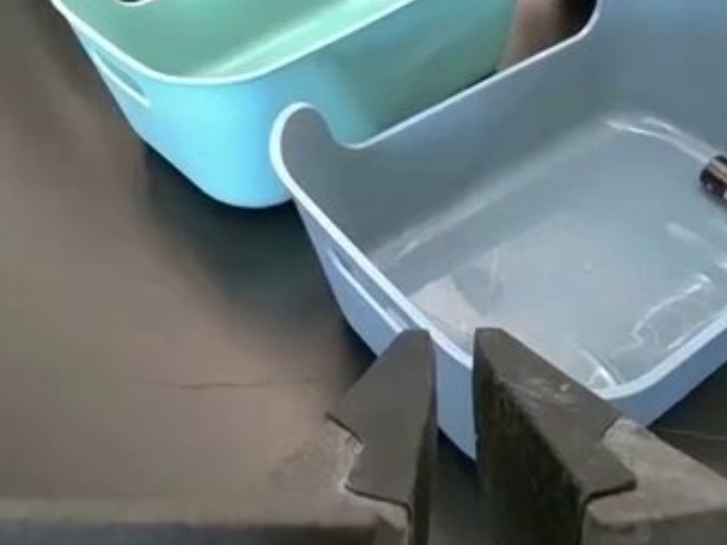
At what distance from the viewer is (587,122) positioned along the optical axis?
0.32 metres

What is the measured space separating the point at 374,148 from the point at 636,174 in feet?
0.41

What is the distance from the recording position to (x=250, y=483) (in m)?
0.23

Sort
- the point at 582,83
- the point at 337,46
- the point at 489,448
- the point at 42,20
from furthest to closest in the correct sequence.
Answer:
the point at 42,20 → the point at 582,83 → the point at 337,46 → the point at 489,448

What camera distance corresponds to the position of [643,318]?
0.26 metres

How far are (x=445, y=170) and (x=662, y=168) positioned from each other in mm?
100

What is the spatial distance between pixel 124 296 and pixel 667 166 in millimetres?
238

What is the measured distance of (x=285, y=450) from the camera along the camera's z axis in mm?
239

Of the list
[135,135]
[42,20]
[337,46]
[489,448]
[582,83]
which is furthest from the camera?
[42,20]

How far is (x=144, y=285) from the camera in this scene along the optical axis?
0.964ft

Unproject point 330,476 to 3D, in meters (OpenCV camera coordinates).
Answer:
(-0.003, 0.018, 0.064)

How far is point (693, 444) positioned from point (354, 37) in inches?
7.20

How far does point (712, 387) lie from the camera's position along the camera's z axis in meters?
0.24

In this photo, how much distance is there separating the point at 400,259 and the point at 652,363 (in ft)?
0.33

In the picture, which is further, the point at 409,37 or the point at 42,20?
the point at 42,20

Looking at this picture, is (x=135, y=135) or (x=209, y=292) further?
(x=135, y=135)

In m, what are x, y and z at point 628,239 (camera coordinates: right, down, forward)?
(0.106, -0.013, 0.279)

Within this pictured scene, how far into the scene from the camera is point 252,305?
0.922 ft

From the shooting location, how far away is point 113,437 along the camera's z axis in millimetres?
249

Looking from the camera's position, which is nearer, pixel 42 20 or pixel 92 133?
pixel 92 133

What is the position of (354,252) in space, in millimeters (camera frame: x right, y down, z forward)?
(-2, -6, 192)

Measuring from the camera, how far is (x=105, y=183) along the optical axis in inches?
13.37

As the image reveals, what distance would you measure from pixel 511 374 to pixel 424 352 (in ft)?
0.04
